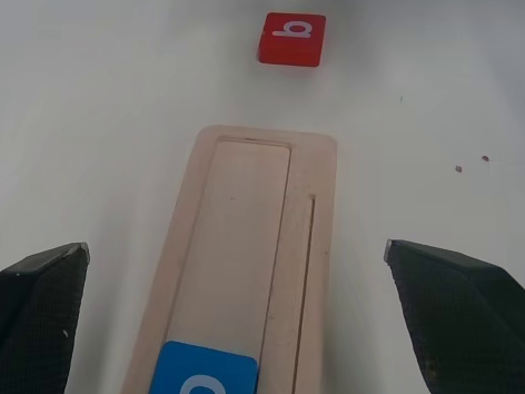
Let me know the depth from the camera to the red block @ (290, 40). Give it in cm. About 21.7 centimeters.
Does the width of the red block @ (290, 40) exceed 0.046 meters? No.
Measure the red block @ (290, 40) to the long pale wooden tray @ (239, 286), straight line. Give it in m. About 0.138 meters.
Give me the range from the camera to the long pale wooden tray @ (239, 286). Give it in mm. About 138 millimeters.
